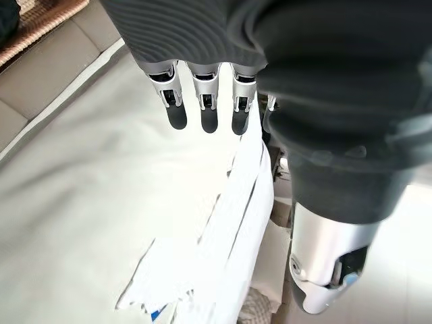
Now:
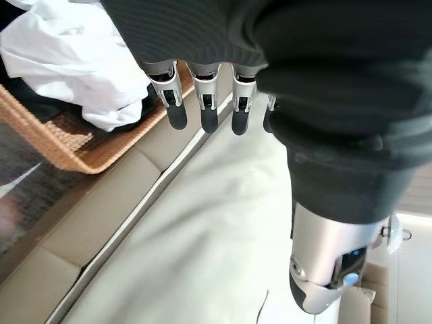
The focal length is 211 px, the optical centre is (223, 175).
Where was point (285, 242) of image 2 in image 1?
[176, 196]
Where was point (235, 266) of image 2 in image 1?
[105, 220]
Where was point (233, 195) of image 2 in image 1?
[109, 151]
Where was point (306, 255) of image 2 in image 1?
on the gripper
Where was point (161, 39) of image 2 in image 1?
on the gripper
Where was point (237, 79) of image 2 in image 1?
on the gripper
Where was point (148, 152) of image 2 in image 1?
[6, 96]
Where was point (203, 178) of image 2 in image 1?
[76, 130]
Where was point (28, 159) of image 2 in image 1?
out of view
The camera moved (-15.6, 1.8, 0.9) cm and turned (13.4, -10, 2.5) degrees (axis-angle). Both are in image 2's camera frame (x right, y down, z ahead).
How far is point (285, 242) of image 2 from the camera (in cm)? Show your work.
In image 1: (176, 196)
Lens distortion: small
Without the rotation = (176, 196) rotated by (-13.4, 10, -2.5) degrees = (214, 248)
Shift in x = 214 - 285 = -71 px
Pixels from centre = 214 - 223 = -9 px
Depth = (focal length · move right - pixels from centre · move ahead) / shift = (211 · (-15.6) - (-9) · 0.9) / (-71) = (-3291.6 - (-8.1)) / (-71) = -3283.5 / (-71) = 46.2 cm
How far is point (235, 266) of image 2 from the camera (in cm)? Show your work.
In image 1: (105, 220)
Lens distortion: small
Without the rotation = (105, 220) rotated by (-13.4, 10, -2.5) degrees = (145, 274)
Shift in x = 145 - 235 = -90 px
Pixels from centre = 145 - 223 = -78 px
Depth = (focal length · move right - pixels from centre · move ahead) / shift = (211 · (-15.6) - (-78) · 0.9) / (-90) = (-3291.6 - (-70.2)) / (-90) = -3221.4 / (-90) = 35.8 cm
